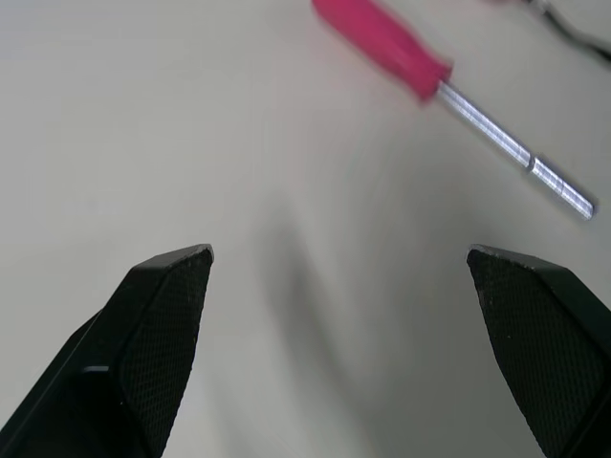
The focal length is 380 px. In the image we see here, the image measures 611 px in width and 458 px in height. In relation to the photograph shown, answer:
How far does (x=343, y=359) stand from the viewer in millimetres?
145

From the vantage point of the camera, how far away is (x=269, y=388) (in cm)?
14.0

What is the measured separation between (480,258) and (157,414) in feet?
0.260

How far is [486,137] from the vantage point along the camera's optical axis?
0.175m

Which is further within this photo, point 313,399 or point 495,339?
point 313,399

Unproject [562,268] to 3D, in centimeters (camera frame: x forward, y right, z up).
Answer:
(7.2, 5.0, -0.8)

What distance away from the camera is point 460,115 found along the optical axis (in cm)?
17.9

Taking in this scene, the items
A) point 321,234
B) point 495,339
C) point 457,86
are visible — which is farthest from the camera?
point 457,86

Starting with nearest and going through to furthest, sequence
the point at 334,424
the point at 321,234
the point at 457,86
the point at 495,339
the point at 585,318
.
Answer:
the point at 585,318 → the point at 495,339 → the point at 334,424 → the point at 321,234 → the point at 457,86

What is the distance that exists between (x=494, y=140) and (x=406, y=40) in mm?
63

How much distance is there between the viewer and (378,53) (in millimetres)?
184

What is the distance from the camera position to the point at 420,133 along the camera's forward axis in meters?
0.177

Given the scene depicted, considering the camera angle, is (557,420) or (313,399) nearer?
(557,420)

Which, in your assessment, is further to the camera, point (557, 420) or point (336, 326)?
point (336, 326)

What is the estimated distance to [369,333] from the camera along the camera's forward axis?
147 millimetres

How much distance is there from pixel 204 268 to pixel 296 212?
0.075 meters

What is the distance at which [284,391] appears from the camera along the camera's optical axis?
0.459 ft

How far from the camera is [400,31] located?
0.179m

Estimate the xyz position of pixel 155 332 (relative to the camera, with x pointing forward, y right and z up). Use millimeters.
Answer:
(65, -26, -18)

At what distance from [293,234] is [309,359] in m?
0.051

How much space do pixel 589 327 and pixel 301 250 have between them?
11.2cm

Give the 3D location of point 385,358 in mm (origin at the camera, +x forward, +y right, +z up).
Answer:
(143, 31, -49)
